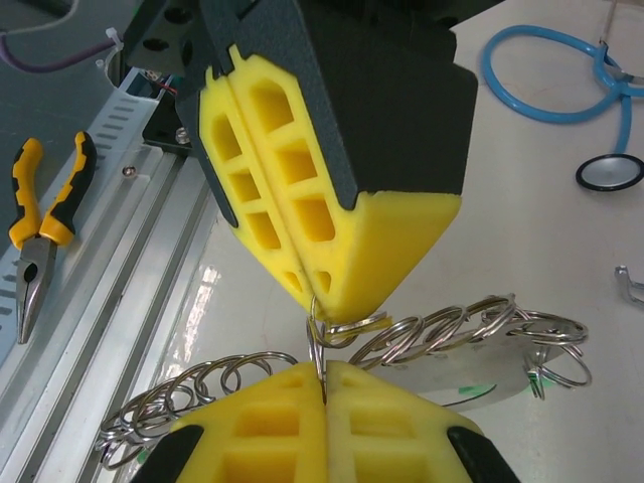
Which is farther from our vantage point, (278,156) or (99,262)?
(99,262)

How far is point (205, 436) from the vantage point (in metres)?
0.061

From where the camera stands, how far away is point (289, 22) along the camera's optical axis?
0.214 ft

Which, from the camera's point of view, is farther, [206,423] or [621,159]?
[621,159]

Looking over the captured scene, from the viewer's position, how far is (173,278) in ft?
0.876

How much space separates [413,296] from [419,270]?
2.1 centimetres

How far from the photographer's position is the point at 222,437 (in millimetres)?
61

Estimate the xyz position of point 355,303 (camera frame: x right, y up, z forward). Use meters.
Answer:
(0.008, -0.014, 0.092)

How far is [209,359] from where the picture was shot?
24.1 cm

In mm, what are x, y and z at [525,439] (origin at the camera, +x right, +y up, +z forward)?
(120, -115, 229)

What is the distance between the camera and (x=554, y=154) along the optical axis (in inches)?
13.59

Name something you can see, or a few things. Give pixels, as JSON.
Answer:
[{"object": "keyring", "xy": [319, 356]}]

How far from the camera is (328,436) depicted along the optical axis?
62 millimetres

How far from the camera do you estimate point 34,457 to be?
0.210 m

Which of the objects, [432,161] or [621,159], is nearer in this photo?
[432,161]

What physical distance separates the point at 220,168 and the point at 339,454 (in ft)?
0.232

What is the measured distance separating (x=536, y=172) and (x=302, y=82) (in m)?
0.325

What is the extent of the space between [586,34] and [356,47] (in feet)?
1.675
